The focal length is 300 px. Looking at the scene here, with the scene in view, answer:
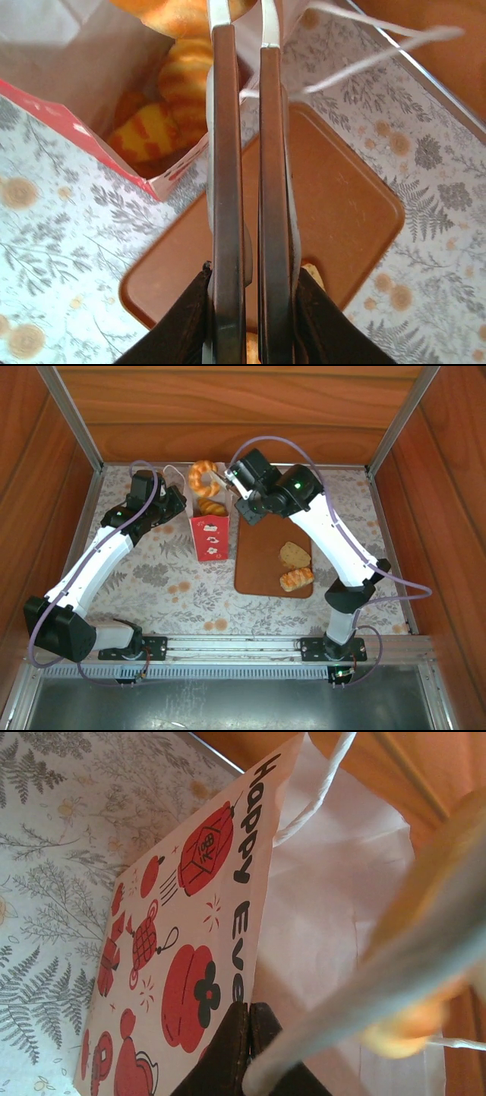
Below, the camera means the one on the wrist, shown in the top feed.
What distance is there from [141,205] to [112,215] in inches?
1.55

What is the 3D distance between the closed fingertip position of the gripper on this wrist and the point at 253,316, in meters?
0.337

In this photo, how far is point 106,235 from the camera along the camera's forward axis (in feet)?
1.264

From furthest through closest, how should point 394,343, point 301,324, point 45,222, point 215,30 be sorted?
point 394,343 > point 45,222 > point 215,30 > point 301,324

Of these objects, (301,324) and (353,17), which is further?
(353,17)

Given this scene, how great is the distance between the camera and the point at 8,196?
36.6cm

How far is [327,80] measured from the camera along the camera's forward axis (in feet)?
1.563

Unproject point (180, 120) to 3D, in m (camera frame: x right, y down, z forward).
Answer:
(-0.079, -0.080, 0.367)

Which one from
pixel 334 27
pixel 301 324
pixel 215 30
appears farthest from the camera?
pixel 334 27

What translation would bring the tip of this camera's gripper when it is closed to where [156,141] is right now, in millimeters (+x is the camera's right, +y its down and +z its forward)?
(-109, -85, 262)

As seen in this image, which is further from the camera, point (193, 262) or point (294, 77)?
point (294, 77)

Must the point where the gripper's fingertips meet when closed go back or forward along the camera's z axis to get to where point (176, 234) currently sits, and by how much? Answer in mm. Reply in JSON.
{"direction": "forward", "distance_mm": 304}

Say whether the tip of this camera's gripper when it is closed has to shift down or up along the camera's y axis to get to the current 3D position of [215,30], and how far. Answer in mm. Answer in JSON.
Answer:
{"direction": "up", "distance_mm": 82}

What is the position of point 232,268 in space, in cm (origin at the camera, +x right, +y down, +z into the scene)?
(-0.3, 2.1, 7.4)

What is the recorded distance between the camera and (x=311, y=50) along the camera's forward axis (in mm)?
480

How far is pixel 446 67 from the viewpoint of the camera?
51.9 cm

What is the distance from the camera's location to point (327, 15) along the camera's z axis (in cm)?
49.4

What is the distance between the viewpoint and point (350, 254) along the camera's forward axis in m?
0.451

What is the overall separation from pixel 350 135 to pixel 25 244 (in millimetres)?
485

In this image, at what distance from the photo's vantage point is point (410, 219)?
487mm

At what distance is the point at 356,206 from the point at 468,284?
0.818 feet

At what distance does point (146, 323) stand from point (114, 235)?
12.2cm

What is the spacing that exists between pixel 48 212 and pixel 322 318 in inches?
16.09

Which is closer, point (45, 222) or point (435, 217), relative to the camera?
point (45, 222)

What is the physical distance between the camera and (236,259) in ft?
0.246

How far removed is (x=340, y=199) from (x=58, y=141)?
40.8cm

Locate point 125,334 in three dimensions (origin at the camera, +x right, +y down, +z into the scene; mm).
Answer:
(-153, 192, 378)
